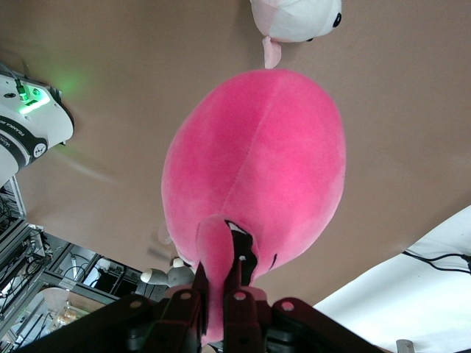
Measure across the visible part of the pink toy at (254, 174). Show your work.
Physical size ≈ 16.7 cm
Edge pixels: (179, 254), (329, 97)
Size in pixels = √((329 - 179)² + (254 - 97)²) = 217 px
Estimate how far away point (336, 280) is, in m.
0.975
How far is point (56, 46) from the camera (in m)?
0.602
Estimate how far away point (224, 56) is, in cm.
53.4
